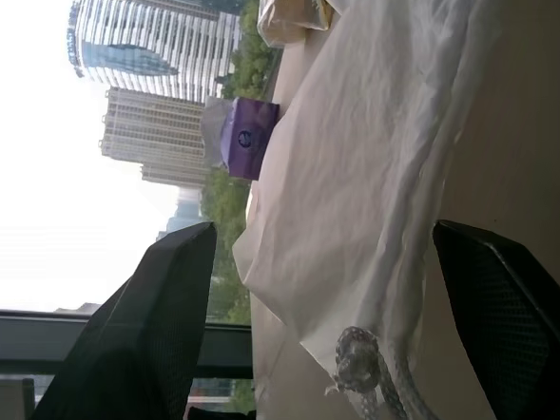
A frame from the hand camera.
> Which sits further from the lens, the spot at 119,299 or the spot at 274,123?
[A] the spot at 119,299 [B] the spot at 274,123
[B]
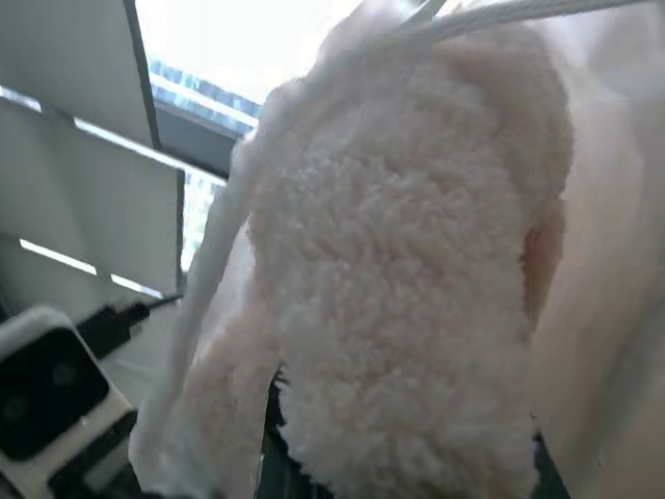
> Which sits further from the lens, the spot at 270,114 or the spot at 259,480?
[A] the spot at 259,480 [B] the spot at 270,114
[B]
